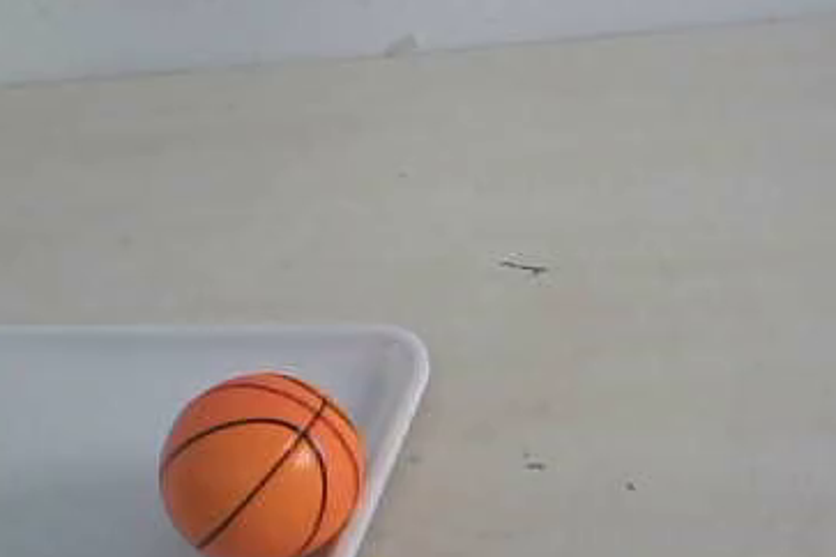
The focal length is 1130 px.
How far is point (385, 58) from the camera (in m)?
0.68
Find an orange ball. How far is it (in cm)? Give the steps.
Pixel: (263, 454)
Edges: (160, 469), (362, 469)
Size in the image = 362 - 160 = 202 px
Real size ≈ 5.8 cm
Distance from the camera = focal length · real size / size in the image = 1130 · 5.8 / 202 = 32.4 cm
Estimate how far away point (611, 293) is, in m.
0.46
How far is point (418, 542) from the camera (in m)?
0.36
